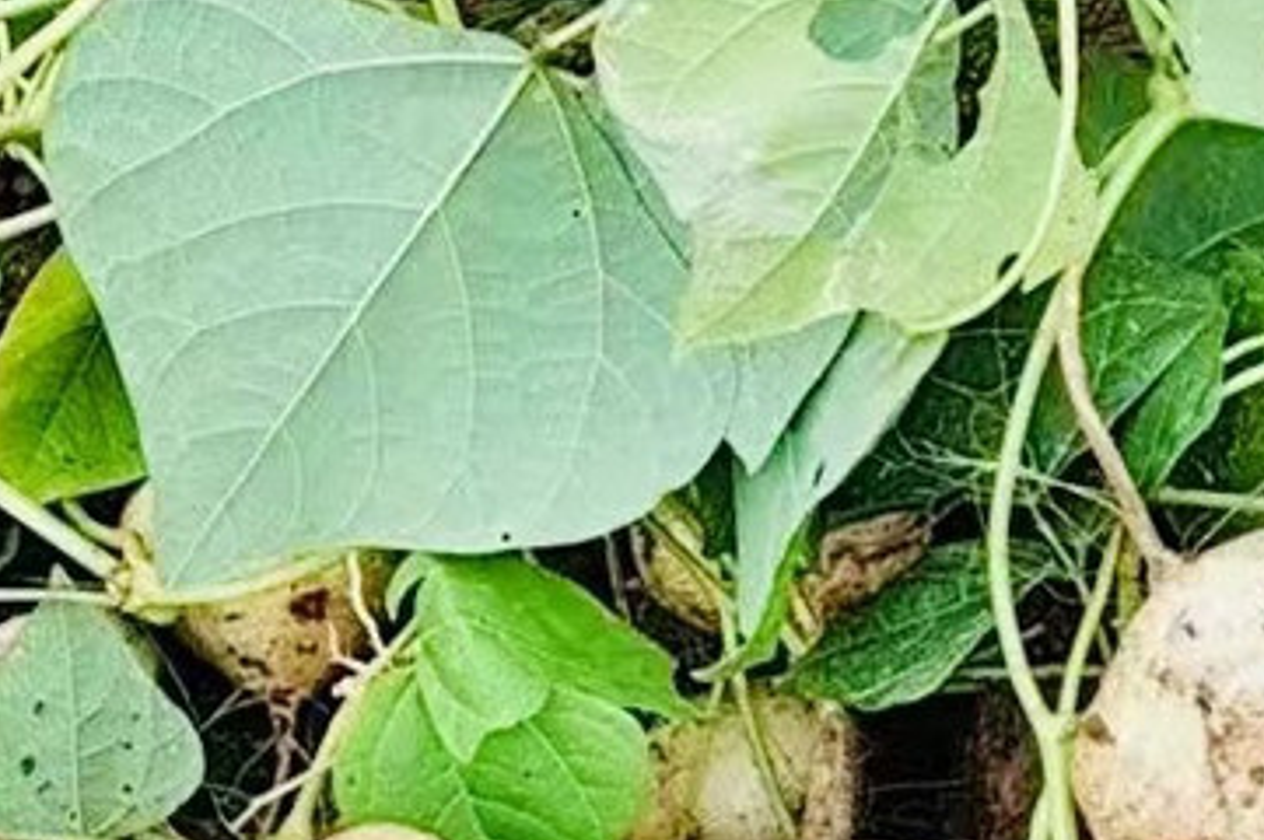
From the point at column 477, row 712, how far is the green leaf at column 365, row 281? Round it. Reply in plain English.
The green leaf at column 365, row 281 lies at a distance from the point at column 477, row 712 of about 9 cm.
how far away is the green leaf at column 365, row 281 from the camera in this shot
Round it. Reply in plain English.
In this image, the depth of the green leaf at column 365, row 281 is roughly 109 cm.
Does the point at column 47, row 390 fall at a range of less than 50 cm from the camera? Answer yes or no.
no
